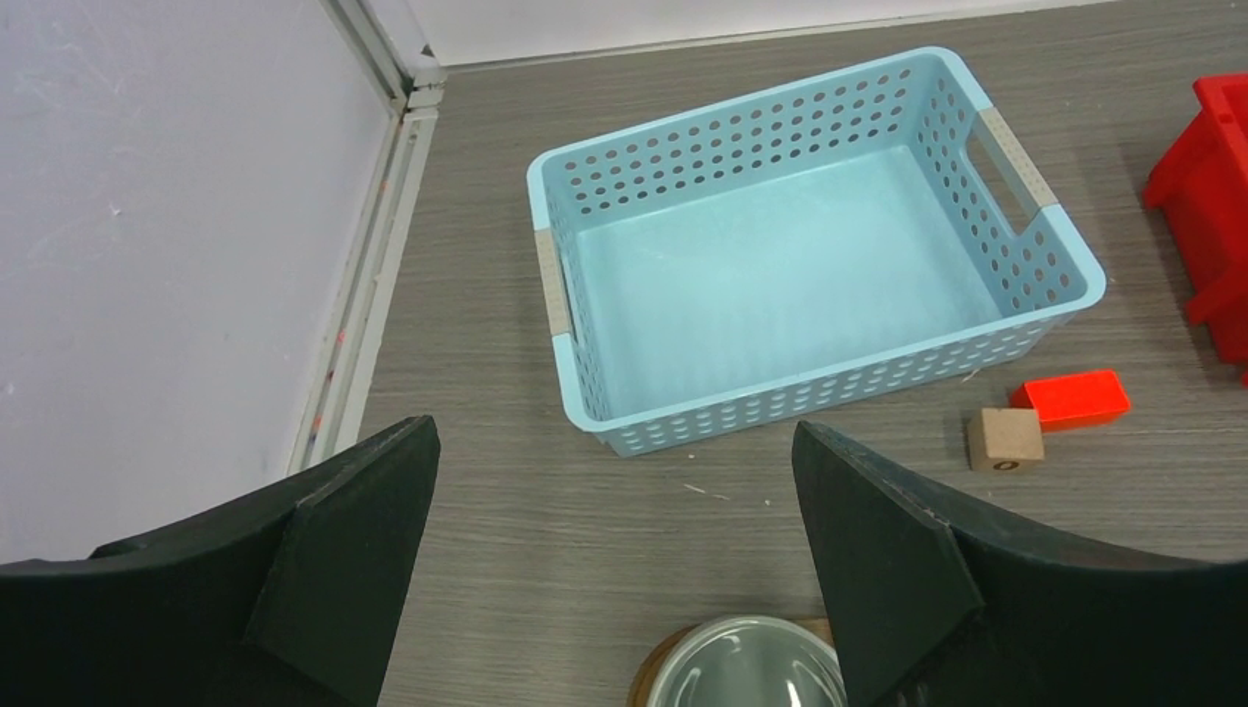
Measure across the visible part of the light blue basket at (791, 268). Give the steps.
True size ≈ 29.6 cm
Opposite edges: (549, 315), (1044, 184)
Apparent size = √((1044 − 549)² + (315 − 184)²) = 512 px
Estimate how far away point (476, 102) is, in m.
0.601
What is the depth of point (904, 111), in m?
0.457
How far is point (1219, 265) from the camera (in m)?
0.378
